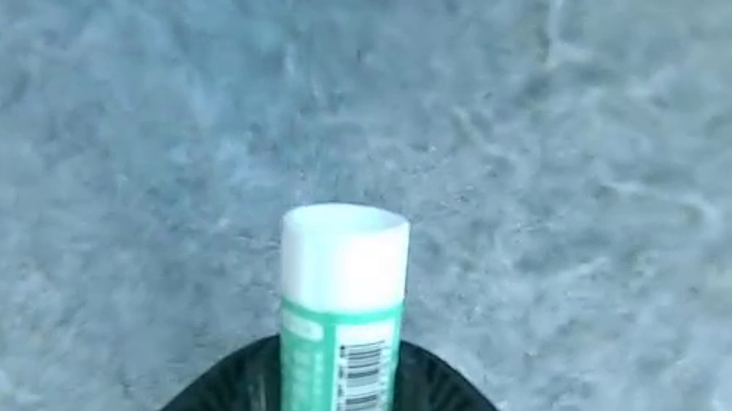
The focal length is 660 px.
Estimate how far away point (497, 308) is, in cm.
17.2
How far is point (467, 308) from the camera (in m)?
0.172
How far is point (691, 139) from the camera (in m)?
0.154
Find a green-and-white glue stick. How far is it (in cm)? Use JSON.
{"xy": [340, 305], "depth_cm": 11.2}
